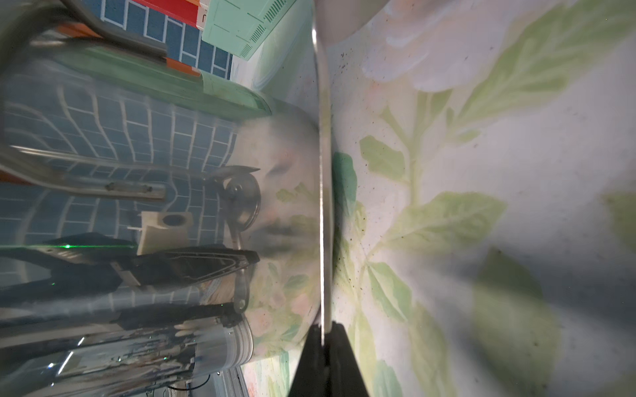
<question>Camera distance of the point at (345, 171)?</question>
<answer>The point at (345, 171) sits about 17.1 cm away.</answer>
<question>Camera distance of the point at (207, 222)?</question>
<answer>The point at (207, 222) sits about 12.5 cm away.</answer>
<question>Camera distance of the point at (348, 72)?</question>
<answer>The point at (348, 72) sits about 18.2 cm away.</answer>
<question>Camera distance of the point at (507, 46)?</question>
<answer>The point at (507, 46) sits about 9.2 cm away.</answer>
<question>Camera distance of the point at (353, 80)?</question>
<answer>The point at (353, 80) sits about 17.5 cm away.</answer>
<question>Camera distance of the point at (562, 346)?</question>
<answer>The point at (562, 346) sits about 7.1 cm away.</answer>
